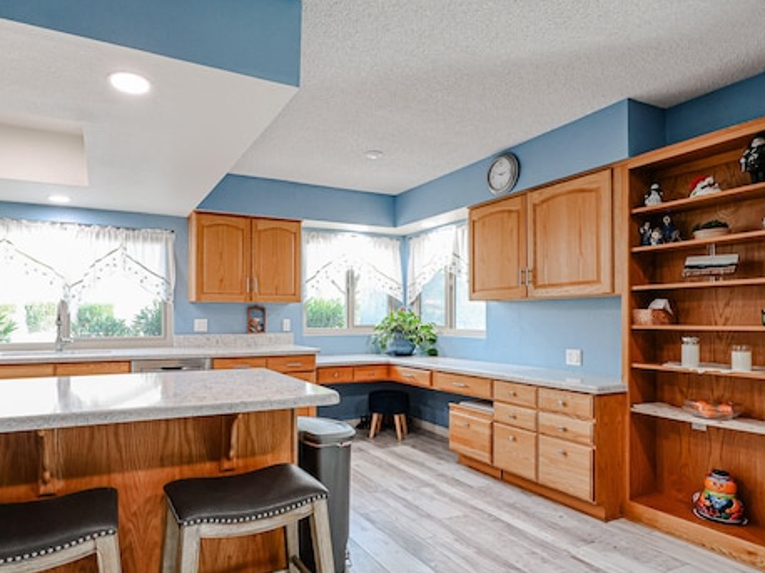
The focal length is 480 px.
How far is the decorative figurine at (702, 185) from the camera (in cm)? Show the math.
Opposite edges: (688, 195), (720, 187)
Physical size: about 18.1 cm
Size in pixels = sqrt((720 - 688)^2 + (195 - 187)^2) = 33 px
Distance = focal length * physical size / size in pixels = 480 * 18.1 / 33 = 263.3 cm
